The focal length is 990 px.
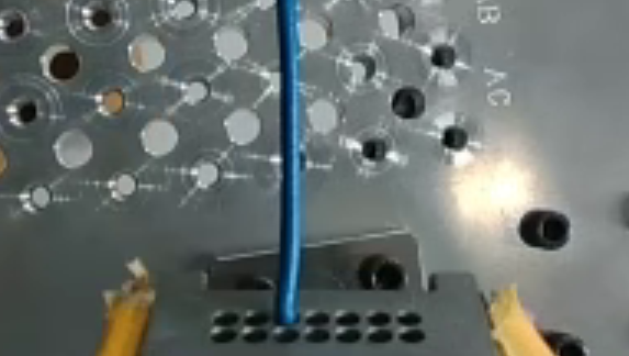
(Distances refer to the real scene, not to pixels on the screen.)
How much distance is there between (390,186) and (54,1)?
9.0 cm

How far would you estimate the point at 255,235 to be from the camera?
0.235 metres

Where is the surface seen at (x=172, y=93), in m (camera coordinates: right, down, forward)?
(-0.033, -0.020, 0.232)

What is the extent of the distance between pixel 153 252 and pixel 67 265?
0.065 feet

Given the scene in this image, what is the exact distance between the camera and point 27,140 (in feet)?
0.749

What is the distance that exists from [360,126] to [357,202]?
1.8cm

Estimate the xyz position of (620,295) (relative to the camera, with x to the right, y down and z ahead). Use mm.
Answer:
(76, 29, 246)

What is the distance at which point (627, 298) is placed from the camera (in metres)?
0.247

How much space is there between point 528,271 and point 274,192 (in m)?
0.065

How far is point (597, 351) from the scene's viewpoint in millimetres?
246

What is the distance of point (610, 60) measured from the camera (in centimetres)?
24.6

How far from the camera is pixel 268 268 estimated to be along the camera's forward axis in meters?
0.232

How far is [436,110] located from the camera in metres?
0.240

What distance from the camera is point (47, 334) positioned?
0.752 feet

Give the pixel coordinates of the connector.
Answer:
(321, 351)
